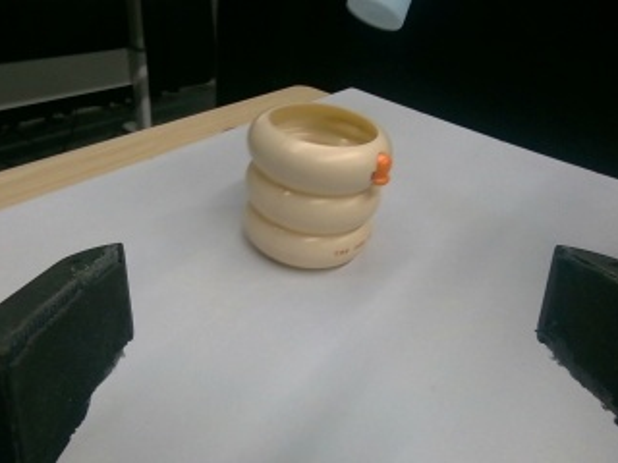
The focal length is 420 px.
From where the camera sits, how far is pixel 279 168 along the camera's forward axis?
0.272 meters

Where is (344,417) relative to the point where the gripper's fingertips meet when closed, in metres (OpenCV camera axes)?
(0.013, 0.094, 0.114)

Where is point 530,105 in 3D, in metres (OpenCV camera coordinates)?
(0.370, -0.212, 0.709)

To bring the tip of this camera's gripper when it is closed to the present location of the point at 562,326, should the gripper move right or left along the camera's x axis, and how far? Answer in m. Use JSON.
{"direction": "right", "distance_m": 0.043}

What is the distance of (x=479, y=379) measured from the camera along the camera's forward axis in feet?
0.862

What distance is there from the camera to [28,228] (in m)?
0.311

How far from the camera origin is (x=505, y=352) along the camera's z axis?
28.5cm

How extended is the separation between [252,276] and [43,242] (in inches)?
6.13

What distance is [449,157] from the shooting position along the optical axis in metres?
0.535

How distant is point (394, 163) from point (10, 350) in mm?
479

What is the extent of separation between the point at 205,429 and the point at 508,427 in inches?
6.62

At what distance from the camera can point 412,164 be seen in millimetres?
503

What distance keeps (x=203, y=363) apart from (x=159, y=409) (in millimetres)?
35

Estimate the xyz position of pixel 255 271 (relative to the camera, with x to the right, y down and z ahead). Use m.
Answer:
(-0.040, 0.029, 0.312)

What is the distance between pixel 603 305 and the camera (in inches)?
2.96

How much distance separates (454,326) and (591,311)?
23.1cm

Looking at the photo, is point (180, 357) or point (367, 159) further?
point (367, 159)

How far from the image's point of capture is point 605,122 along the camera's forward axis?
0.649m

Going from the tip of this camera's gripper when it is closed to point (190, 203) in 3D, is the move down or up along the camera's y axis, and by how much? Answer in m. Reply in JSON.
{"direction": "up", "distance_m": 0.032}

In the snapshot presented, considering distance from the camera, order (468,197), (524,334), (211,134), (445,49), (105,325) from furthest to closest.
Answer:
(445,49) > (211,134) > (468,197) > (524,334) > (105,325)

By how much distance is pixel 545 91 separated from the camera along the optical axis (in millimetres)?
687

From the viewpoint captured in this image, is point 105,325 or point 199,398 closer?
point 105,325

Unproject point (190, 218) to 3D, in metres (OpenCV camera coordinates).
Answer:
(-0.100, -0.011, 0.351)

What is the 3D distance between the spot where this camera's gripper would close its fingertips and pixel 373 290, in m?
0.209

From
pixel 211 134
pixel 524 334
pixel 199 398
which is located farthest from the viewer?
pixel 211 134

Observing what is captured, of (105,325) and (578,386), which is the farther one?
(578,386)
